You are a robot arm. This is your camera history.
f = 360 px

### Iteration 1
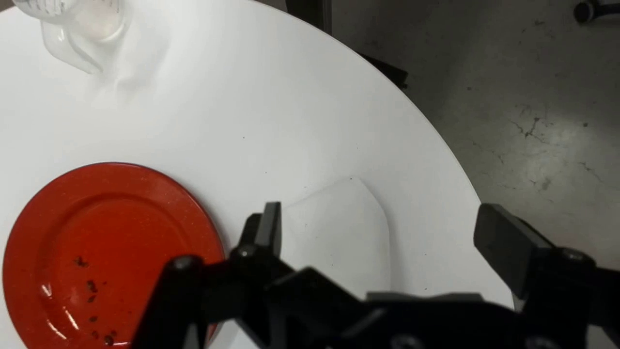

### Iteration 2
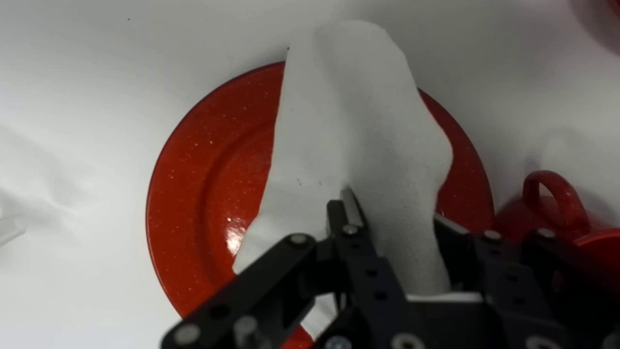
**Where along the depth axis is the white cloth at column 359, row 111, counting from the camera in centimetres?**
15.3 cm

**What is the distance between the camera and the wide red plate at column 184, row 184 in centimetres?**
26.9 cm

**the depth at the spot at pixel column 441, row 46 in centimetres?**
26.0 cm

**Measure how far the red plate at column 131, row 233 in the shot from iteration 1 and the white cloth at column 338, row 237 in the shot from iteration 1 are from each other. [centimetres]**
24.7 cm

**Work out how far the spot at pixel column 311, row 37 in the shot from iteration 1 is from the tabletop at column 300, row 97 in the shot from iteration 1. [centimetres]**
7.3 cm

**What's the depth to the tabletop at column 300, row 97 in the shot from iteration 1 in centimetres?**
42.0 cm

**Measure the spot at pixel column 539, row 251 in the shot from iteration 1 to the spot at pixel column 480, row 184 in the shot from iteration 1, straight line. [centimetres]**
122.8 cm

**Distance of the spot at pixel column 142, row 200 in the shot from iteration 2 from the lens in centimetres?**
30.6 cm

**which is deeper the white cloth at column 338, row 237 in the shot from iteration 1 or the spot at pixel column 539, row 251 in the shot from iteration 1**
the white cloth at column 338, row 237 in the shot from iteration 1

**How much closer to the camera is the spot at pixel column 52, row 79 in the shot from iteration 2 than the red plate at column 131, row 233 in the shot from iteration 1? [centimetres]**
14.4 cm

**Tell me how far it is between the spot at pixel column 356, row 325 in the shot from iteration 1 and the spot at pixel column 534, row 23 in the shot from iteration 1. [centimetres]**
145.0 cm

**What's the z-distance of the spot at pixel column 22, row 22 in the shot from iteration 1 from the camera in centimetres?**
44.8 cm

